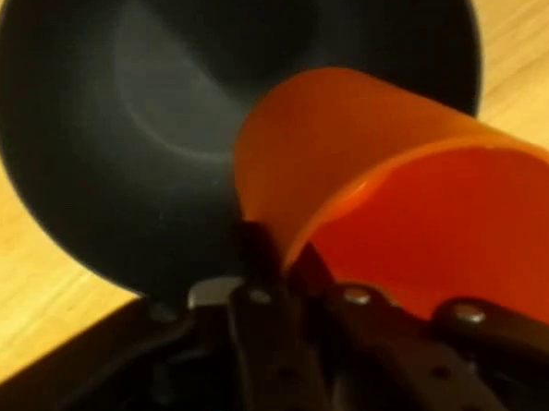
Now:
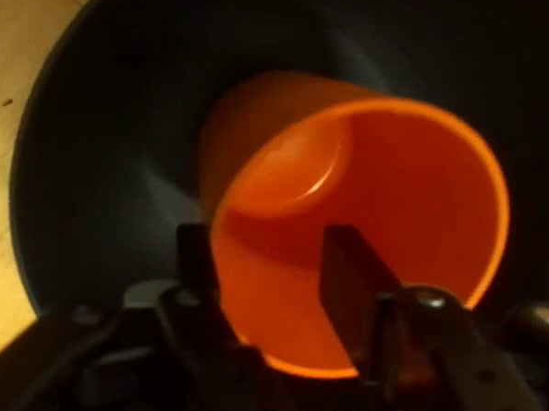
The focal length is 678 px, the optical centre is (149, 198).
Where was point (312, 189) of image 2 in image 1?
hidden
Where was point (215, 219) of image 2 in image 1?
moved
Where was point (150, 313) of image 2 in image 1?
on the gripper
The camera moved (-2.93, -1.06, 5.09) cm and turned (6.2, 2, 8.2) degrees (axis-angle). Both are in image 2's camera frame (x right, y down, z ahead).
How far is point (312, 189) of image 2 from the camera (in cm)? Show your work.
In image 1: hidden, so can't triangulate
Estimated depth ~ 25.3 cm
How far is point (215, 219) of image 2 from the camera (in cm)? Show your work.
In image 1: it moved, so can't triangulate
Estimated depth ~ 16.7 cm
